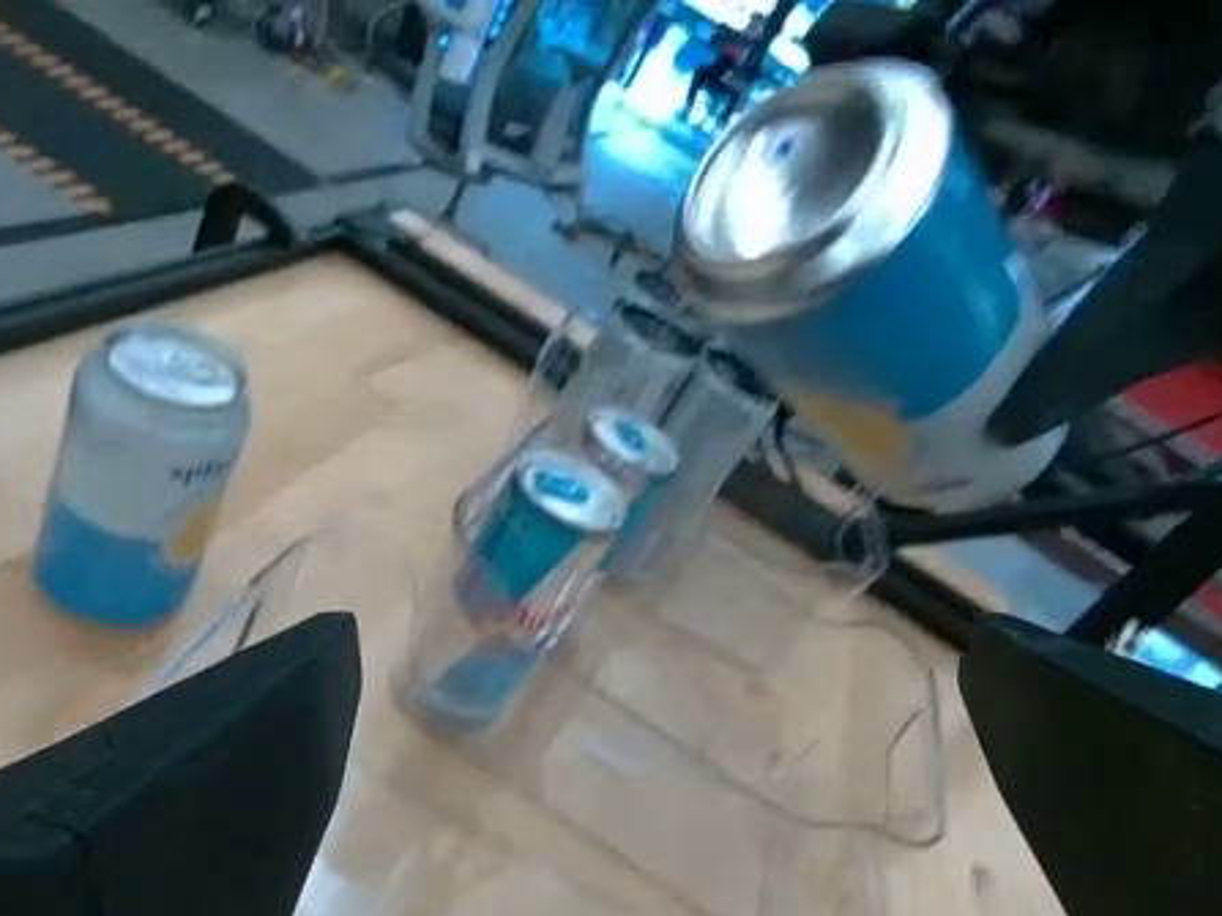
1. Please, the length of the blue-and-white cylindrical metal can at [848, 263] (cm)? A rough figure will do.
12 centimetres.
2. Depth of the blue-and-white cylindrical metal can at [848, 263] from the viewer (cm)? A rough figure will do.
17 centimetres.
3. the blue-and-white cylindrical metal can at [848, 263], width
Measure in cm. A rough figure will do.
6 centimetres.
